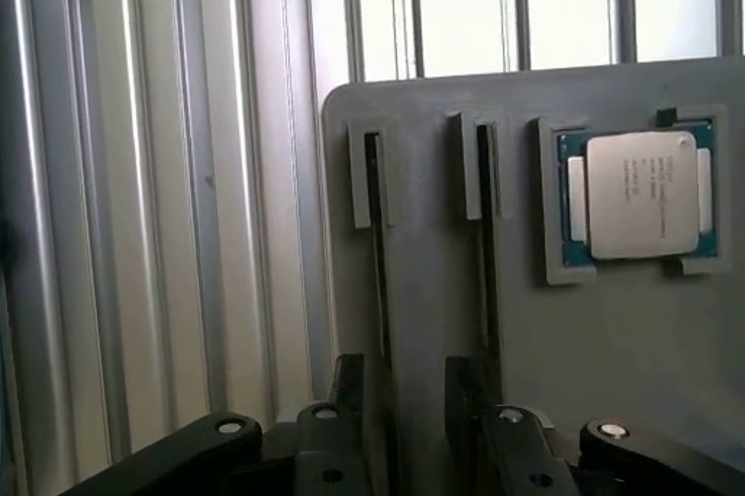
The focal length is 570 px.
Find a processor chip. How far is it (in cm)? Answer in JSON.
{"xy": [642, 182], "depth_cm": 19.2}
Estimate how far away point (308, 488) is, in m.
0.083
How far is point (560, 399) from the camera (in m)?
0.211
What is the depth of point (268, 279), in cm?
22.0
